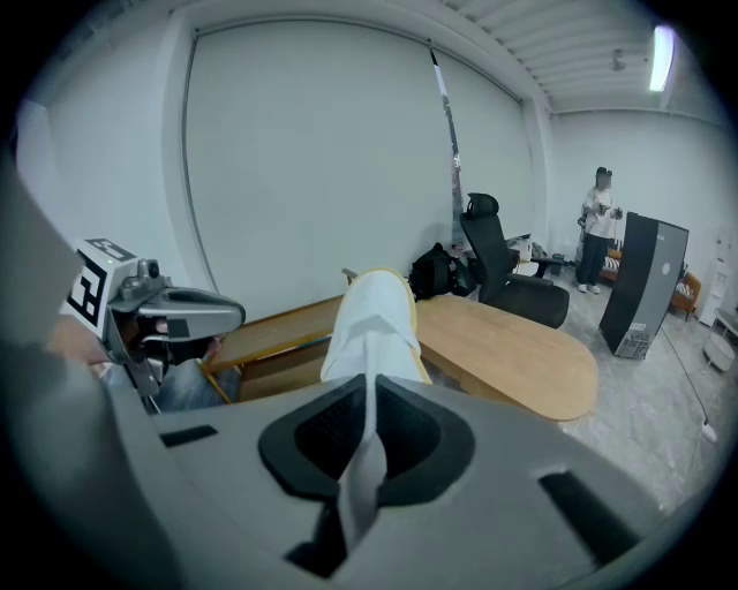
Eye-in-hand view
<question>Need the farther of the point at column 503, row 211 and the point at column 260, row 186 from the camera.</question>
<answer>The point at column 503, row 211</answer>
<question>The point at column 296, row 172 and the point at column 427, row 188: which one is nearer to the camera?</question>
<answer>The point at column 296, row 172</answer>
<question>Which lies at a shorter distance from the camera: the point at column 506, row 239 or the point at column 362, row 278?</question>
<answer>The point at column 362, row 278</answer>
